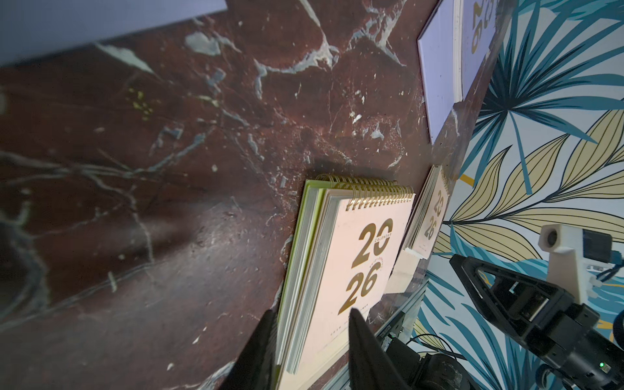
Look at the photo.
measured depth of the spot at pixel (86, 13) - 2.5 in
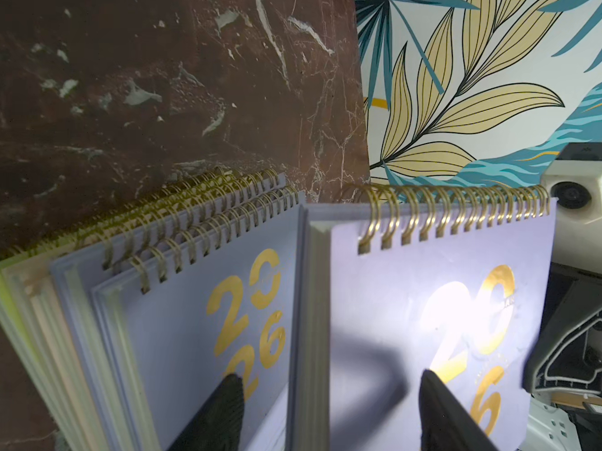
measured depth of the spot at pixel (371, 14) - 22.7 in
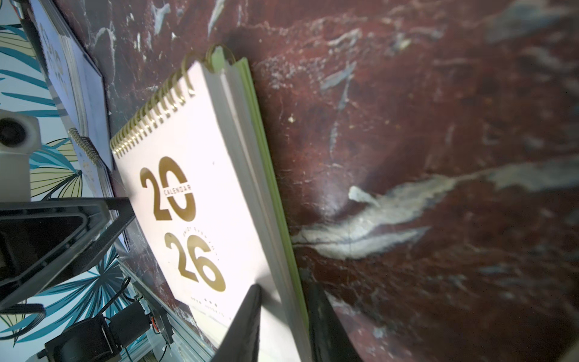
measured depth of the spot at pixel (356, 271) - 3.4 in
